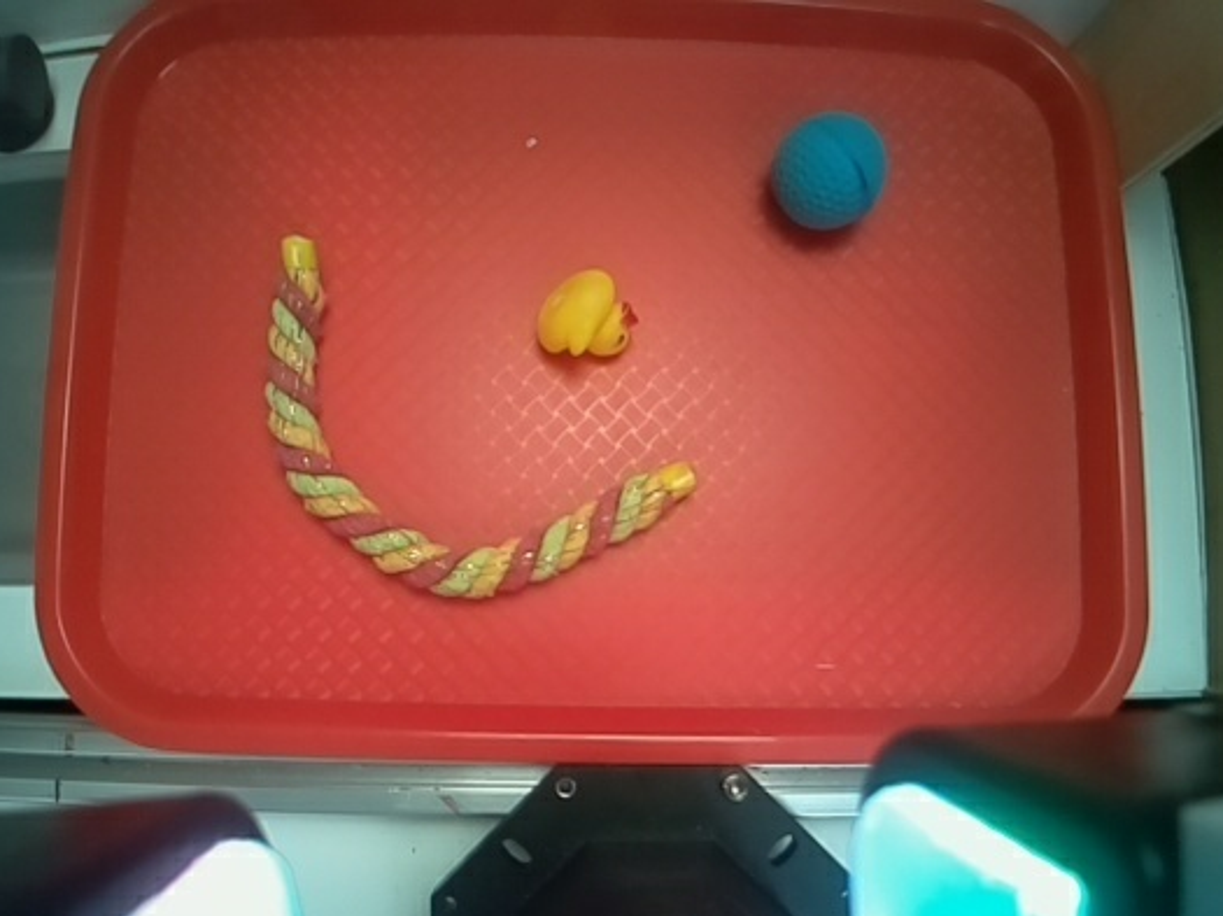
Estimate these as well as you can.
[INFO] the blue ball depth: 27.2 cm
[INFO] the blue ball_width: 4.2 cm
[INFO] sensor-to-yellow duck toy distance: 27.4 cm
